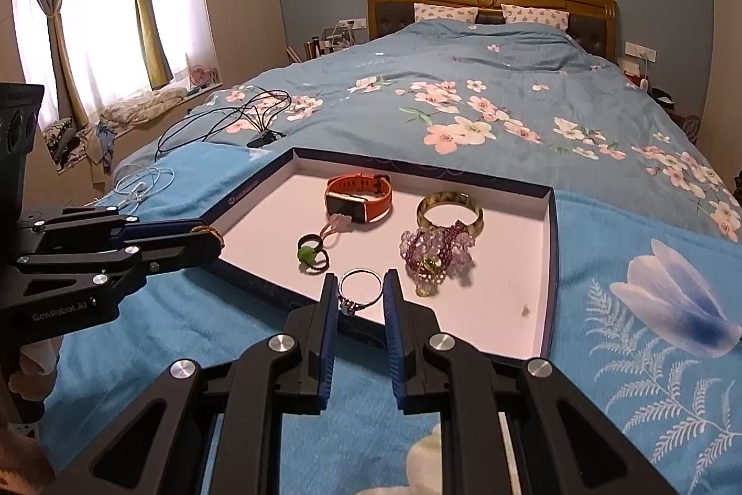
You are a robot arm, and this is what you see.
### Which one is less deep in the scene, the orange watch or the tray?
The tray

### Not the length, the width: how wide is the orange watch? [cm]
6.2 centimeters

